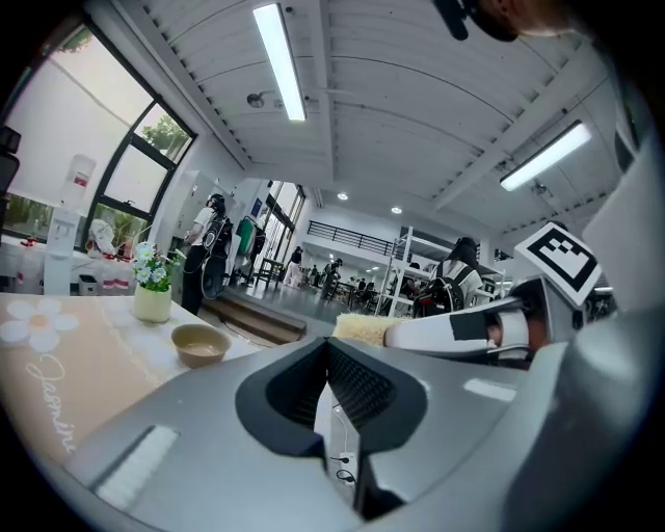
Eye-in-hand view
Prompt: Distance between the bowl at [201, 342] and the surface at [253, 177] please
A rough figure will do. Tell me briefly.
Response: ~349 centimeters

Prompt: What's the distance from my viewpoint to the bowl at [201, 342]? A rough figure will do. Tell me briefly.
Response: About 26 centimeters from the camera.

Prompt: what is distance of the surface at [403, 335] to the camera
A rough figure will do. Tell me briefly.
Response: Roughly 11 centimeters.

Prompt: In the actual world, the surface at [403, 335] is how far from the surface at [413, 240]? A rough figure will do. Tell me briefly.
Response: approx 209 centimeters

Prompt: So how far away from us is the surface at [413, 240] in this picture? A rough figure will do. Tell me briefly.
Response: Around 189 centimeters.

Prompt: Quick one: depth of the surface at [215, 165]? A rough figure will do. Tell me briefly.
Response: Somewhere near 206 centimeters.

